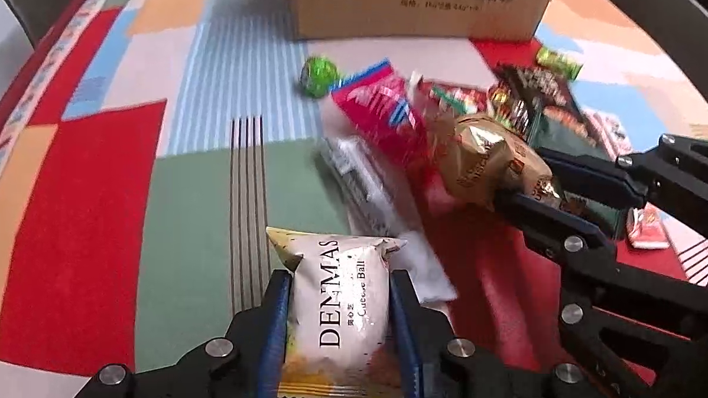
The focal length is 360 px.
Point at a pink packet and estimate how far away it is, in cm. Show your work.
Position in the image: (371, 97)
Opposite edges: (363, 134), (407, 98)
Size in the image = sqrt((407 - 363)**2 + (134 - 98)**2) = 57 px
Real size ~ 3.1 cm
Depth = focal length * real size / size in the image = 360 * 3.1 / 57 = 19.6 cm
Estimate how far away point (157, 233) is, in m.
0.171
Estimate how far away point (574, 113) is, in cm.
22.0
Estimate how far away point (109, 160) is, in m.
0.198
